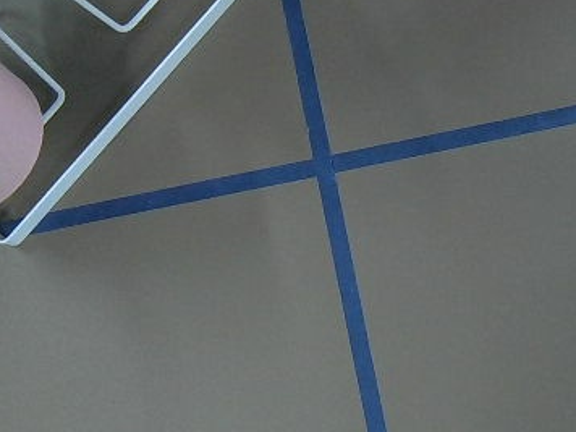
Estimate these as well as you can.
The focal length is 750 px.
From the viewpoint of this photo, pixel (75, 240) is 415 millimetres away.
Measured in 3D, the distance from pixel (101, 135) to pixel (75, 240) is 57 millimetres.
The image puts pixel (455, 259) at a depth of 390 millimetres.
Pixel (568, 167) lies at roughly 388 millimetres from the camera.
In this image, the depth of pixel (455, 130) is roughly 398 millimetres.
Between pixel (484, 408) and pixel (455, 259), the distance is 79 millimetres.
